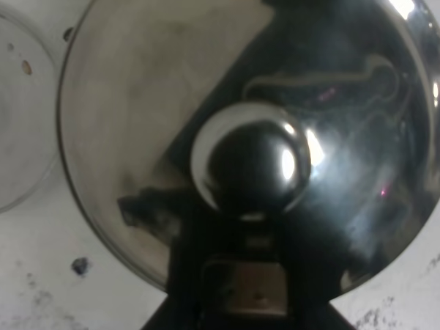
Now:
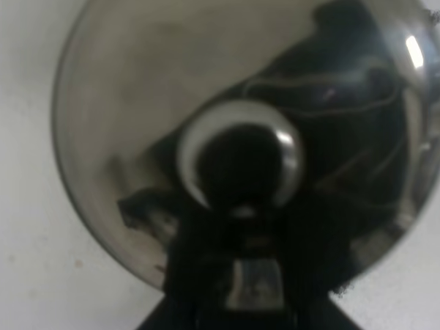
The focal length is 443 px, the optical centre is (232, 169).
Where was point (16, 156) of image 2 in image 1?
out of view
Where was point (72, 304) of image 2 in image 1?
out of view
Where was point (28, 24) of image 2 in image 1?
out of view
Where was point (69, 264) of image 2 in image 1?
out of view
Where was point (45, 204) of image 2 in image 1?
out of view
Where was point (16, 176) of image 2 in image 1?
out of view
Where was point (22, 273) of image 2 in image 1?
out of view
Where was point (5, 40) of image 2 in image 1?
out of view
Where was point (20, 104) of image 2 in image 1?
out of view
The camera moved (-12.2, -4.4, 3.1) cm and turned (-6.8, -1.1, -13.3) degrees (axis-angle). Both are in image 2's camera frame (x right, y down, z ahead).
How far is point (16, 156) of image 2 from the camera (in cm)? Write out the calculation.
Same point in image 1: out of view, so can't triangulate
Depth by eye ≈ 18.8 cm
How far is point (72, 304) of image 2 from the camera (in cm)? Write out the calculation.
Same point in image 1: out of view, so can't triangulate
Depth by eye ≈ 19.4 cm
